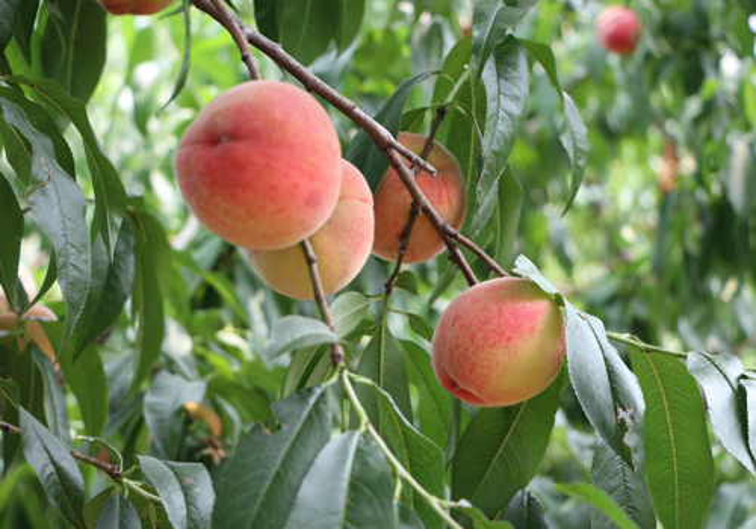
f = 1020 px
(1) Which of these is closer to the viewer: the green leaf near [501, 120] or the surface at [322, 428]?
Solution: the surface at [322, 428]
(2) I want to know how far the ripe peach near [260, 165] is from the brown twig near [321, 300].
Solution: approximately 0.064m
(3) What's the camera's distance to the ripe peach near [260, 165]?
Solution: approximately 0.429m
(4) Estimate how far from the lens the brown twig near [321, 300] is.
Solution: approximately 0.445m
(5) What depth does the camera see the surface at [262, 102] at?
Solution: approximately 0.439m
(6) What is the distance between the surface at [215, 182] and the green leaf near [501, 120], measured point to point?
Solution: approximately 0.156m
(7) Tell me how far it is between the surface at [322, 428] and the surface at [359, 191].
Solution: approximately 0.119m
